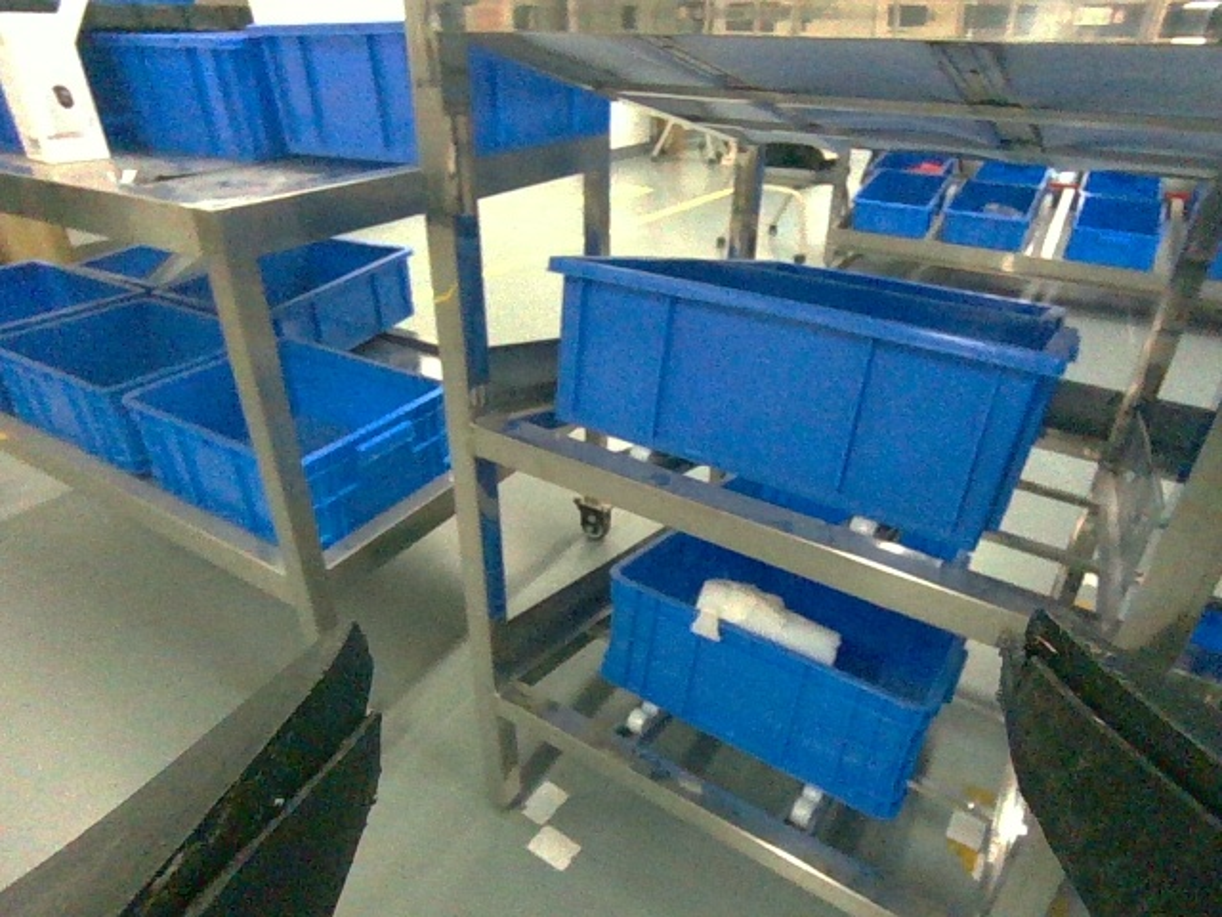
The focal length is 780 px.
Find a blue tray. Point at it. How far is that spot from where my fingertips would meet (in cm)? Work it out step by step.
Where the fingertips would meet: at (698, 650), depth ≈ 10.0 cm
Blue tray: at (871, 402), depth ≈ 65.6 cm
Ahead = object depth − fingertip depth = 65.6 − 10.0 = 55.6 cm
Right of the fingertips ≈ 19.5 cm
Down from the fingertips ≈ -8.5 cm
Distance = √(ahead² + right² + down²) = √(55.6² + 19.5² + (-8.5)²) = 59.5 cm
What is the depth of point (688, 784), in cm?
94.6
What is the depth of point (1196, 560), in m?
0.511
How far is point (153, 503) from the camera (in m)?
1.227
